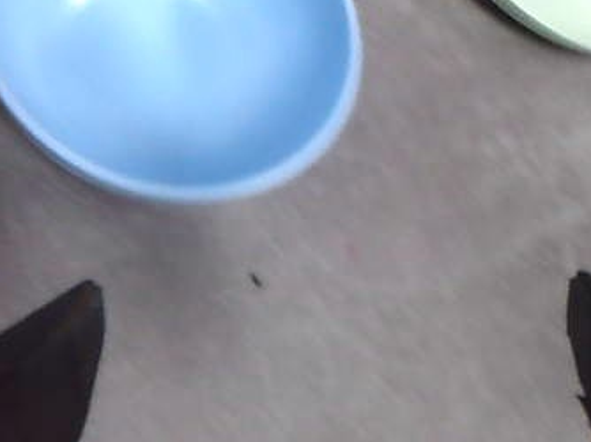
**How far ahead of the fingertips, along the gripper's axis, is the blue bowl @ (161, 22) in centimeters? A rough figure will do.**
21

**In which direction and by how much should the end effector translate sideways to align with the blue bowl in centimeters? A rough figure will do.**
left 7

